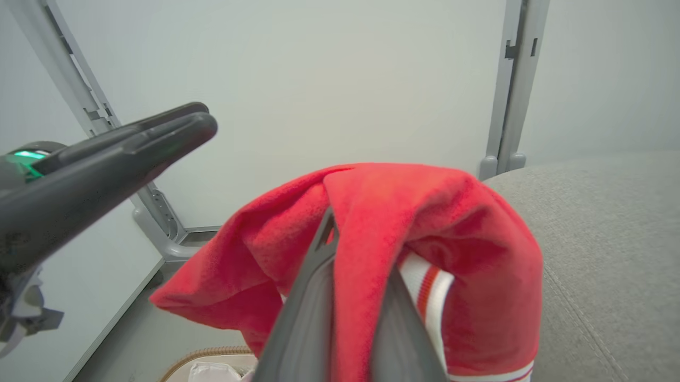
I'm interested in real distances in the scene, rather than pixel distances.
Input: Please determine how far apart point (x=364, y=306) and point (x=611, y=343) are. A rough figure will do. Tell me briefly.
Output: About 26 centimetres.
Input: For this image, determine the depth of point (x=393, y=198). A rough figure will do. Tell me briefly.
Output: 7 centimetres or so.
Input: Please compute the straight-line distance between point (x=238, y=125) and point (x=319, y=64). A rough figure will do. Tell me briefly.
Output: roughly 26 centimetres
Input: How far back from the lens is point (x=381, y=146)? A rough figure will do. Tell me briefly.
Output: 67 centimetres, roughly.
Input: Tell which is farther away: point (x=611, y=343) or point (x=364, y=306). Answer in a sentence.
Output: Point (x=611, y=343) is farther.
